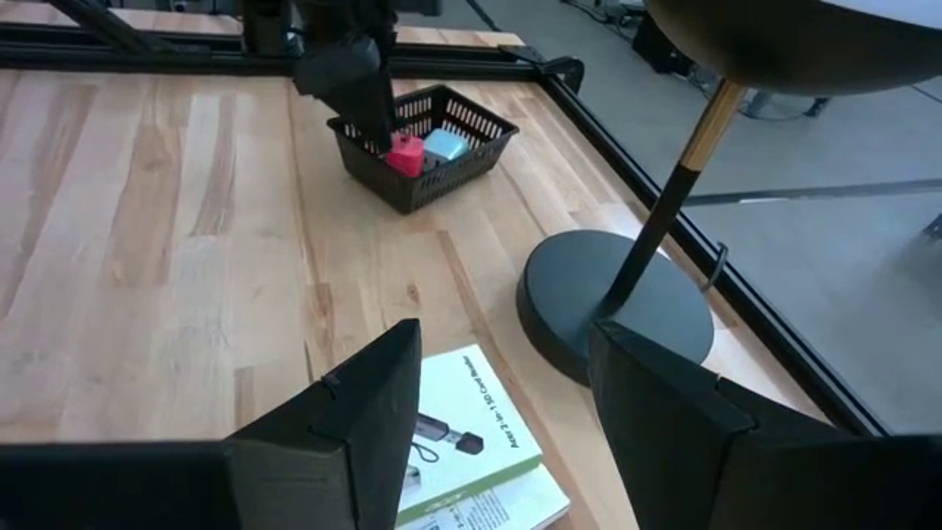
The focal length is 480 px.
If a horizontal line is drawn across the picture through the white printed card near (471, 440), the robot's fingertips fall above it.
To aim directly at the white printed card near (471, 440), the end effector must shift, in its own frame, down.
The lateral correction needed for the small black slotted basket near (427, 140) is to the left.
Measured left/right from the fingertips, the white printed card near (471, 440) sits 0.9 centimetres left.
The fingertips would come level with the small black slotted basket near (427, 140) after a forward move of 39.9 centimetres.
